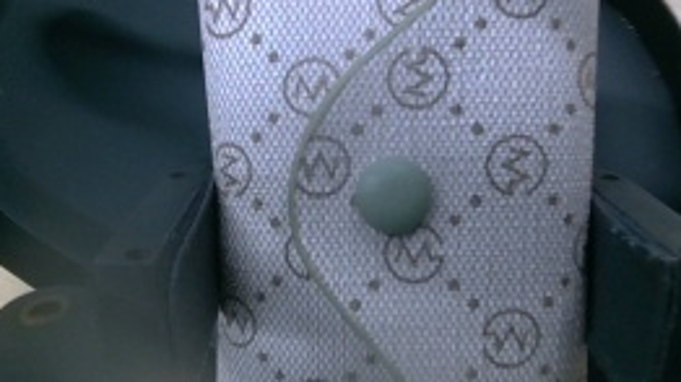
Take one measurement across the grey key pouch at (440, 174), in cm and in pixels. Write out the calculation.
Actual span ~ 5.5 cm
Edges: (216, 182), (590, 170)
Apparent span = sqrt((590 - 216)**2 + (182 - 170)**2) = 374 px
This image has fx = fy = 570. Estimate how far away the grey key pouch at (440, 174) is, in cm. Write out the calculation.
Depth = focal length * actual span / apparent span = 570 * 5.5 / 374 = 8.4 cm
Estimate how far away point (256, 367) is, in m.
0.087
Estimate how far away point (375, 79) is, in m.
0.078
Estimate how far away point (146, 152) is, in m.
0.208
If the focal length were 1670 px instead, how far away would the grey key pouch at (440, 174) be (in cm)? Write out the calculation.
Depth = focal length * actual span / apparent span = 1670 * 5.5 / 374 = 24.6 cm
